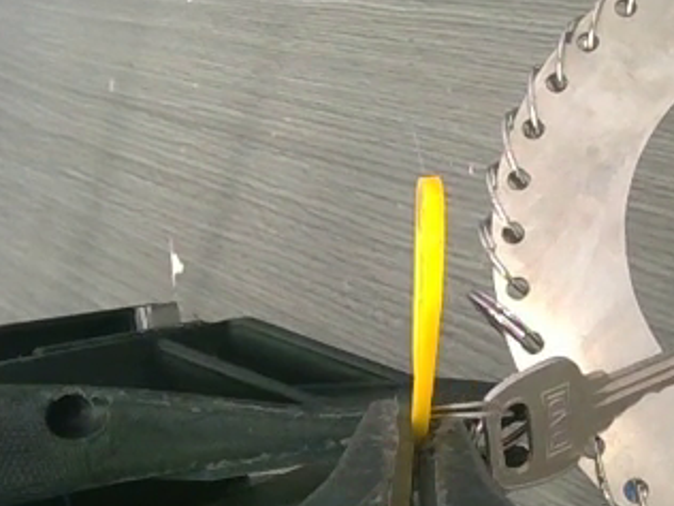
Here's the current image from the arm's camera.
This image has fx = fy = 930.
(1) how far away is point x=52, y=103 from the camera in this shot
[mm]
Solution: 538
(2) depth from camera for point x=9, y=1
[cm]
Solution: 60.2
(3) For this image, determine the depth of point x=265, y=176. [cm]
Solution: 38.5
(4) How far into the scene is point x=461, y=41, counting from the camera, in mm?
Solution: 319
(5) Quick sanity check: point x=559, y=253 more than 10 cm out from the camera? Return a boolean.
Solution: true
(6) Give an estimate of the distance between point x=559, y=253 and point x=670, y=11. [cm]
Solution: 5.6
